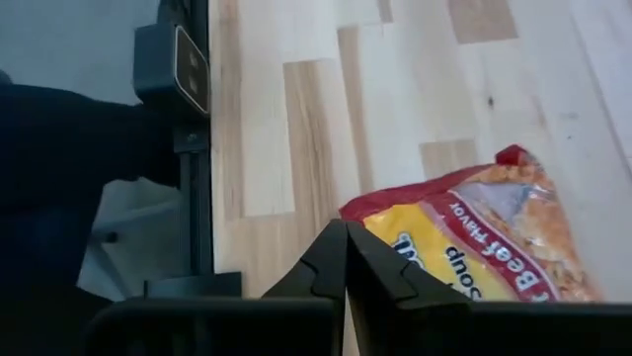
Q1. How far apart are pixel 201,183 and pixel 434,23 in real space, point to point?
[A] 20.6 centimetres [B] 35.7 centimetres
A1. [A]

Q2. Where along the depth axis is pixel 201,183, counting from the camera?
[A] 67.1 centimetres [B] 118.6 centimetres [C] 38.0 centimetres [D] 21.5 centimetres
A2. [D]

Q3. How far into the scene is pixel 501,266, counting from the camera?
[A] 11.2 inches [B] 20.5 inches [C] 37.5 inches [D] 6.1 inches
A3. [D]

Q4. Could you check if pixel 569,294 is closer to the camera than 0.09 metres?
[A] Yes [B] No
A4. [B]

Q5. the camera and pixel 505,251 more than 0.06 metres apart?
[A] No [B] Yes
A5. [B]

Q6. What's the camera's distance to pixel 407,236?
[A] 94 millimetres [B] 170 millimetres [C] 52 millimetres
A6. [B]

